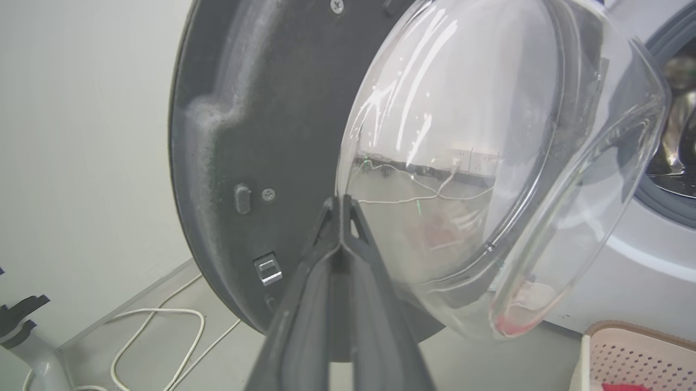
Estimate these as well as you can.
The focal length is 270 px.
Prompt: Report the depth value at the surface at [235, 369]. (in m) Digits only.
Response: 0.593

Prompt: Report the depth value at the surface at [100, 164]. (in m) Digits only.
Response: 0.639

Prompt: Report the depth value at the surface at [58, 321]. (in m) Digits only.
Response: 0.682

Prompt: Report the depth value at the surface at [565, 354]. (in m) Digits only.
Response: 0.516

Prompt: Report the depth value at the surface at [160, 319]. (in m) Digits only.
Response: 0.744

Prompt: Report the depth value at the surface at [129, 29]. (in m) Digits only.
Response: 0.596

